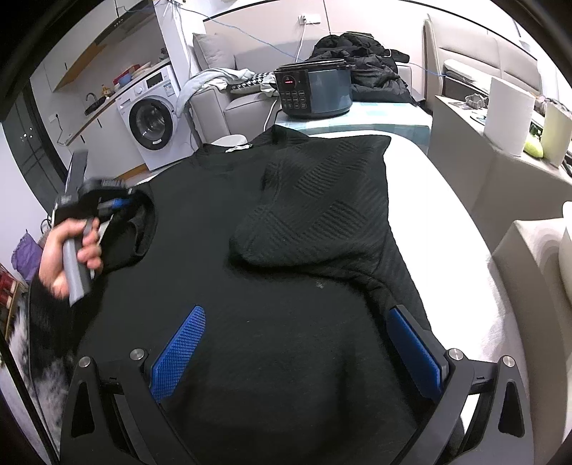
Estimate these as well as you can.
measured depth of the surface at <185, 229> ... 29.3cm
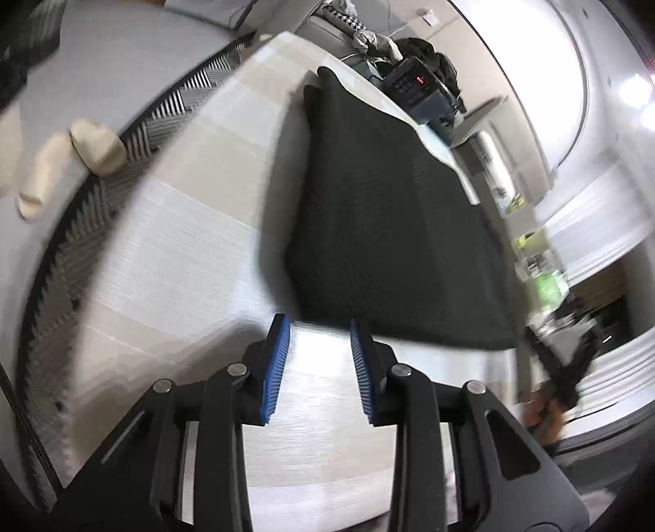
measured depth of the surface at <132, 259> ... 11.0cm
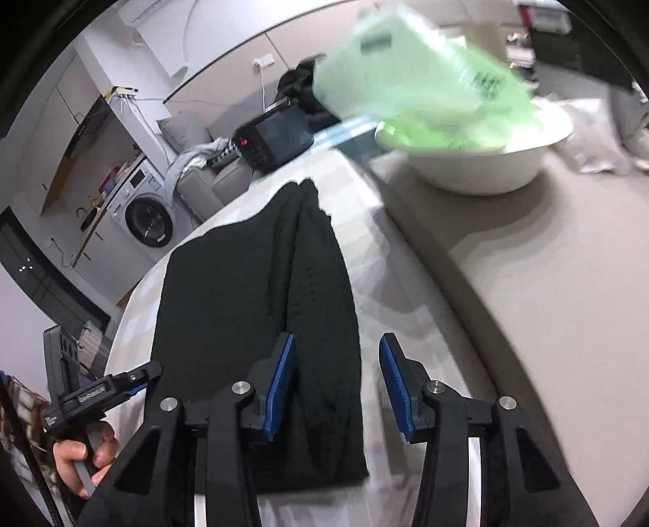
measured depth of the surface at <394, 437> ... 12.5cm
